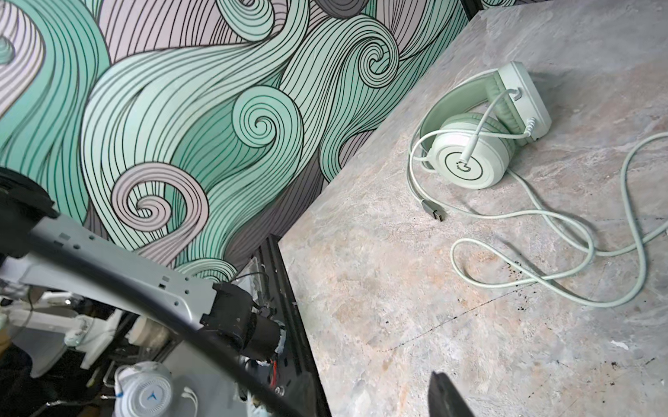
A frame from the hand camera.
Operator: How far is the point at (x=618, y=304) from where the picture was taken?
A: 8.8 inches B: 19.7 inches C: 13.1 inches
Robot: A
Operator: Which is the far one, the point at (x=378, y=47) or the point at (x=30, y=219)?
A: the point at (x=378, y=47) B: the point at (x=30, y=219)
Robot: A
Operator: How far away from the viewer does the point at (x=366, y=274) sit?
A: 38.7 inches B: 81.7 inches C: 8.7 inches D: 18.3 inches
Robot: D
Operator: If I drew a straight line from the point at (x=378, y=47) to the point at (x=366, y=274), how long would it be?
A: 61.4 inches B: 35.0 inches C: 19.9 inches
Robot: C
Operator: Between the point at (x=87, y=50) and the point at (x=606, y=51), which is further from where the shot was taken?
A: the point at (x=606, y=51) B: the point at (x=87, y=50)
Robot: B
